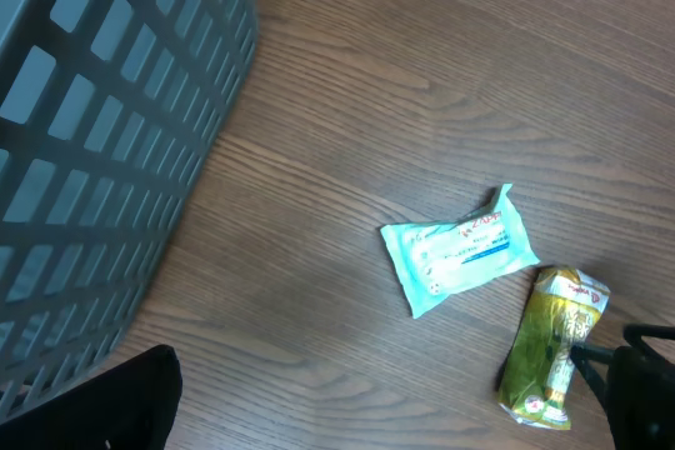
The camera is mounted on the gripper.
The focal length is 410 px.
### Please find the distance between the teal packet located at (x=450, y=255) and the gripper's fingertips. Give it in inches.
10.3 inches

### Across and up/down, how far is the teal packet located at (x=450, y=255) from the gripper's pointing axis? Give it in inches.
right 2.2 inches and down 4.1 inches

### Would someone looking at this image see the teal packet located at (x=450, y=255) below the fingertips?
no

